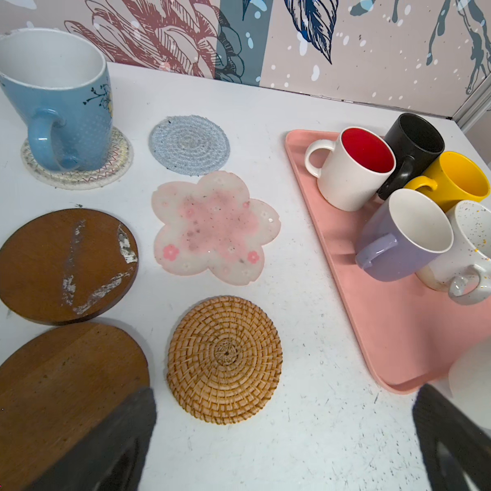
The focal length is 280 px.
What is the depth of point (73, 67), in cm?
26.8
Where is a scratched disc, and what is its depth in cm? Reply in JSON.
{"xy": [61, 263], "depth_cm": 24.9}
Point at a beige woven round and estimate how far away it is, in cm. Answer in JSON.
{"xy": [79, 176], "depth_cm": 30.3}
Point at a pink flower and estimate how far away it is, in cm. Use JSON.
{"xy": [215, 225], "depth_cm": 33.0}
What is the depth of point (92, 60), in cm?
26.2
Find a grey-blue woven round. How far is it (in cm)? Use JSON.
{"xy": [189, 144], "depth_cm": 38.0}
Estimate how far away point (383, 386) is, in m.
0.289
